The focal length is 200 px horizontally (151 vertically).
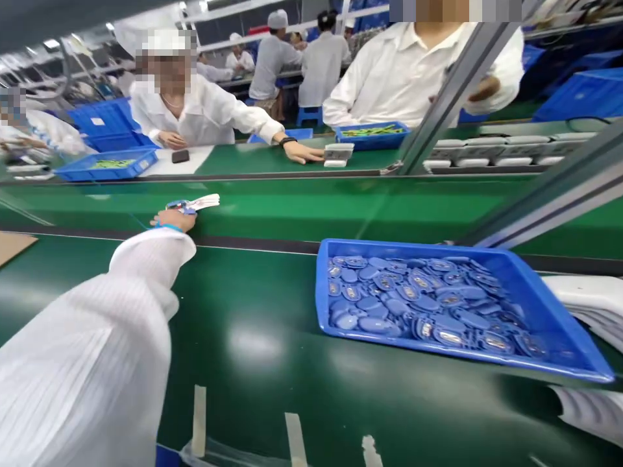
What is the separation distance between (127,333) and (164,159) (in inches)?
37.64

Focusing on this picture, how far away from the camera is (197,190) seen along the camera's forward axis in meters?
1.03

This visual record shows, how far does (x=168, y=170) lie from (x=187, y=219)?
0.48 m

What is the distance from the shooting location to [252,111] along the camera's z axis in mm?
706

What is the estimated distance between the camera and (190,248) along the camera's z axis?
31.4 centimetres

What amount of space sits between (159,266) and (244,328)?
0.35 m

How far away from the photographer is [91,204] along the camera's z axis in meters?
0.92

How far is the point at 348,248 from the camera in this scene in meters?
0.40

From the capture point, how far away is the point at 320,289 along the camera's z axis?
29.4 centimetres

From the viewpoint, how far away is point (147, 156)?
0.70 m

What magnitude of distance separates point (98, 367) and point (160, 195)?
4.047ft

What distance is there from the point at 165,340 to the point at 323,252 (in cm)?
25.4

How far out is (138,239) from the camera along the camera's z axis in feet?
0.82

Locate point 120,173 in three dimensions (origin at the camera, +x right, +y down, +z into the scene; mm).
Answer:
(-726, -317, 599)

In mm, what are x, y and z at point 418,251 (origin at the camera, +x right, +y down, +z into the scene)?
(159, 38, 393)

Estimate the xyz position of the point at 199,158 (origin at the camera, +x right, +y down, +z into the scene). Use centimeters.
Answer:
(-47.2, -43.9, 77.2)

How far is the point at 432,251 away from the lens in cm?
39.1
